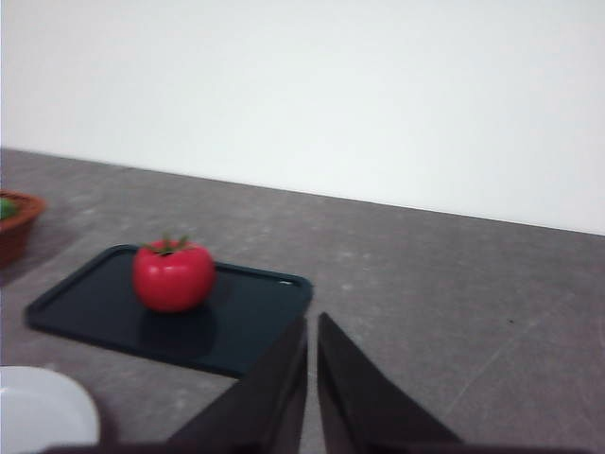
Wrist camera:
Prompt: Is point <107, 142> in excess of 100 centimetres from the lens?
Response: No

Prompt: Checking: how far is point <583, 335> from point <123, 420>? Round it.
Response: 46 centimetres

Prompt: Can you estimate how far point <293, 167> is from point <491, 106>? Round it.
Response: 33 centimetres

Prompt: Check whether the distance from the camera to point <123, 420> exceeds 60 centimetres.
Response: No

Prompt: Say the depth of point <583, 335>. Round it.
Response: 46 centimetres

